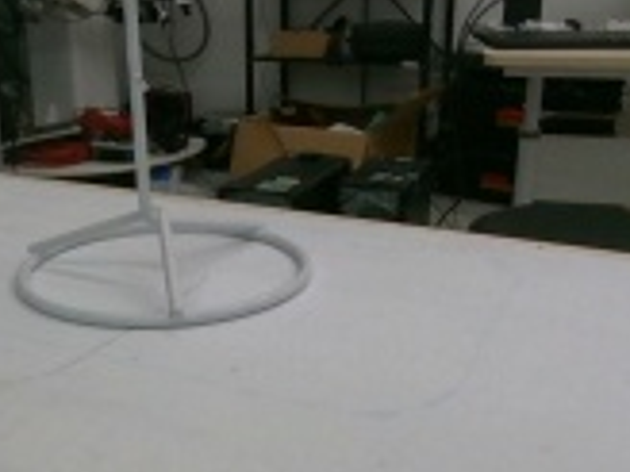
Q1. Need depth of the spot at pixel (266,86) from the camera.
A1. 362.7 cm

Q2. The spot at pixel (374,90) — depth?
A2. 339.5 cm

Q3. The spot at pixel (301,285) vs the spot at pixel (459,90): is the first one farther from the camera?
A3. nope

